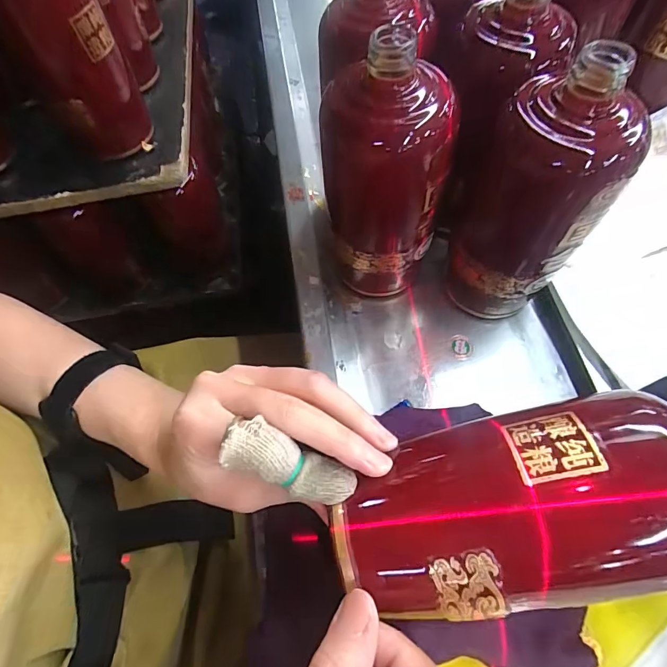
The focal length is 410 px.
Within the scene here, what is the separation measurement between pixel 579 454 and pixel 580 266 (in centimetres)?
25.8

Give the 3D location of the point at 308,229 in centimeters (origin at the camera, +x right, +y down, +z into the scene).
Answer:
(-2.4, -10.0, 39.2)

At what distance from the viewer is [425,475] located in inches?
7.64

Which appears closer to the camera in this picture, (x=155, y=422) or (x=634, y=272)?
(x=155, y=422)

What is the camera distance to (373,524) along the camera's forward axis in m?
0.186

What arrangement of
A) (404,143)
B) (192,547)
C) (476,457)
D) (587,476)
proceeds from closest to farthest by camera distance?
(587,476) < (476,457) < (404,143) < (192,547)

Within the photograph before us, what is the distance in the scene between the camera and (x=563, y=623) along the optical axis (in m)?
0.229

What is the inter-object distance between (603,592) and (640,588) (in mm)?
14

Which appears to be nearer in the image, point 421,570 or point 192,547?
point 421,570

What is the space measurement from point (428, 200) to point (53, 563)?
0.303 m

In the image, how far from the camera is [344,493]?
0.196m

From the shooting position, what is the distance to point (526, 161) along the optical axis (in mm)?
241

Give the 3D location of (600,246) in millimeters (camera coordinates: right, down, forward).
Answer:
(235, -77, 368)

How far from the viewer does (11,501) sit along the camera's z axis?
18.5 centimetres

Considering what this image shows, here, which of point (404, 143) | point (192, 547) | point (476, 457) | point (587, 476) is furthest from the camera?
point (192, 547)

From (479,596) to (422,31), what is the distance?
32.9 centimetres

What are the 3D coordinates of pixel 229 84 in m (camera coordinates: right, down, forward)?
(-0.224, -0.535, 0.867)

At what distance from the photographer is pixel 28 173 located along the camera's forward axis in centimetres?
40.5

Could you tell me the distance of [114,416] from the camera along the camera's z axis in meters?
0.266

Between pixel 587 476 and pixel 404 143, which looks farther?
pixel 404 143

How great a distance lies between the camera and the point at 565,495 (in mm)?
167

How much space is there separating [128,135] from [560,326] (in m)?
0.436

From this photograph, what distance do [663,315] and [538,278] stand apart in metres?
0.188
